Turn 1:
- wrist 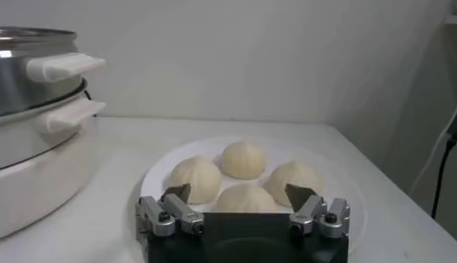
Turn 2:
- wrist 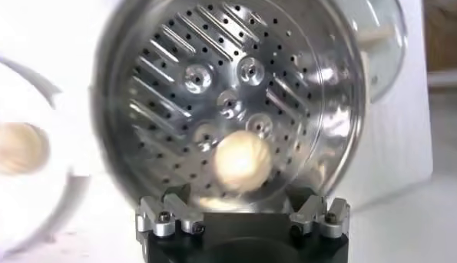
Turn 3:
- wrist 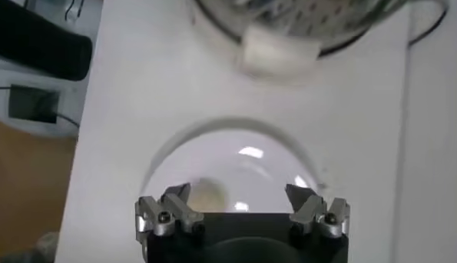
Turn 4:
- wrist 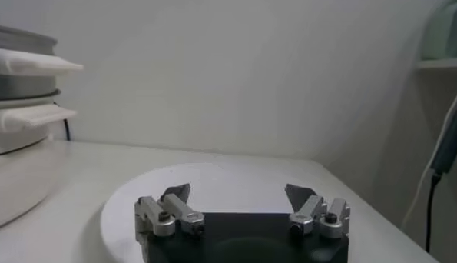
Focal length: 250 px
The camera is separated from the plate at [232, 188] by 43.6 cm.
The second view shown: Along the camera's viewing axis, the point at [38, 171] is 40.2 cm out.
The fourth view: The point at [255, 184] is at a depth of 46.0 cm.
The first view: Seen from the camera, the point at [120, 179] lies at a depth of 40.9 cm.
